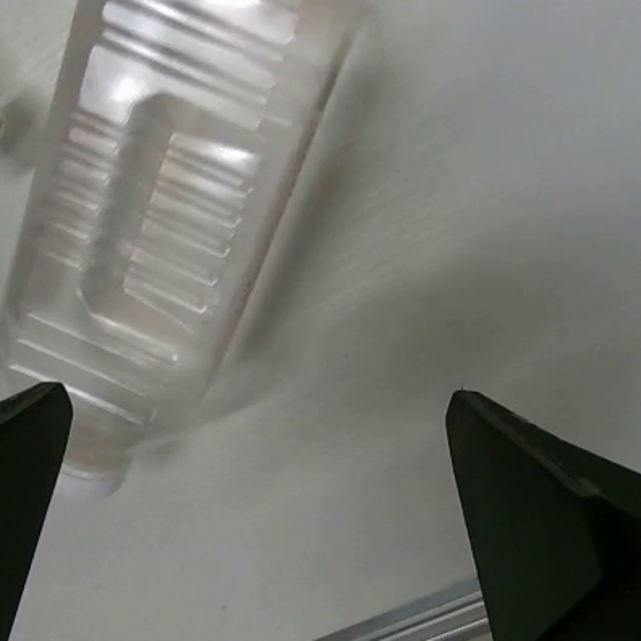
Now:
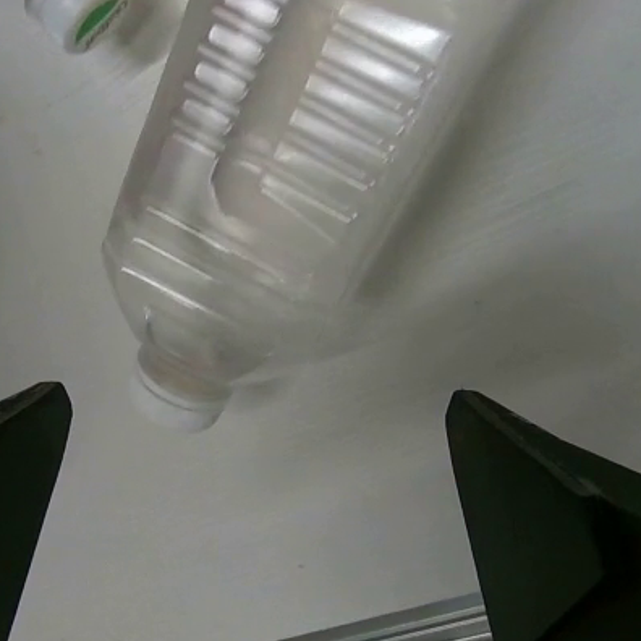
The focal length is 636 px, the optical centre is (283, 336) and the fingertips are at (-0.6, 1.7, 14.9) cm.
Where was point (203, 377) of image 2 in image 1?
[102, 451]
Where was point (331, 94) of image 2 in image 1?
[171, 207]
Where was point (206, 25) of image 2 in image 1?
[57, 158]
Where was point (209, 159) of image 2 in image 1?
[74, 269]
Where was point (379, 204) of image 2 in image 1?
[228, 293]
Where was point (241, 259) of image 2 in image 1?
[114, 350]
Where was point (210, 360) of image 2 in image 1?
[105, 436]
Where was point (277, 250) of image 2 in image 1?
[144, 339]
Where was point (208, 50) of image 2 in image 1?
[60, 180]
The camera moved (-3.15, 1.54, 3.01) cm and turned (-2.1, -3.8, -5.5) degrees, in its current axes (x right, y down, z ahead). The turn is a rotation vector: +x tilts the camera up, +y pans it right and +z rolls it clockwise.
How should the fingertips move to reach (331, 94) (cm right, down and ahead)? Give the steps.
Match in image 1: (171, 207)
Lens distortion: small
With the camera's turn undone = (171, 207) rotated by (2.1, 3.8, 5.5) degrees = (227, 176)
Disparity in x = 227 - 331 = -104 px
Pixels from centre = 227 - 283 = -56 px
Depth = (focal length × move right - pixels from centre × move ahead) / disparity = (636 × (-3.15) - (-56) × 3.01) / (-104) = (-2003.4 - (-168.56)) / (-104) = -1834.84 / (-104) = 17.6 cm
Right of the camera = (x - centre x) × depth / focal length = (331 - 283) × 17.6 / 636 = 1.3 cm
Down from the camera = (y - centre y) × depth / focal length = (94 - 336) × 17.6 / 636 = -6.7 cm
Offset = (right, down, depth) - fingertips = (1.3, -6.7, 17.6) - (-0.6, 1.7, 14.9) = (1.9, -8.4, 2.7) cm
Would closing now pinch that exact spot? no
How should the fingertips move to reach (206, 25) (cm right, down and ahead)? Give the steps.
Match in image 1: (57, 158)
Lens distortion: small
With the camera's turn undone = (57, 158) rotated by (2.1, 3.8, 5.5) degrees = (120, 118)
Disparity in y = 118 - 25 = 93 px
Pixels from centre = 118 - 336 = -218 px
Depth = (focal length × move down - pixels from centre × move ahead) / disparity = (636 × 1.54 - (-218) × 3.01) / 93 = (979.44 - (-656.18)) / 93 = 1635.62 / 93 = 17.6 cm
Right of the camera = (x - centre x) × depth / focal length = (206 - 283) × 17.6 / 636 = -2.1 cm
Down from the camera = (y - centre y) × depth / focal length = (25 - 336) × 17.6 / 636 = -8.6 cm
Offset = (right, down, depth) - fingertips = (-2.1, -8.6, 17.6) - (-0.6, 1.7, 14.9) = (-1.5, -10.3, 2.7) cm
Would closing now pinch that exact spot? no
